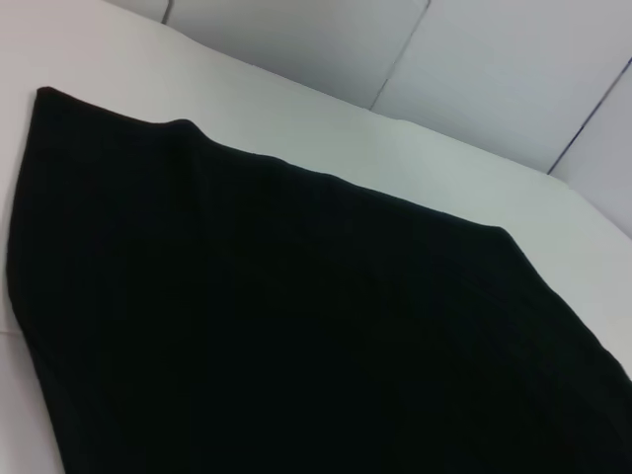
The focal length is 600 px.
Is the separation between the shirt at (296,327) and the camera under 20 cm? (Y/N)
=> N
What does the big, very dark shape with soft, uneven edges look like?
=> A piece of black cloth
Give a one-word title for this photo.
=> Fabric
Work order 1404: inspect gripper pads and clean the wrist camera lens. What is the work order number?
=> 1404
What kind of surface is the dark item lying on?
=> A plain white surface
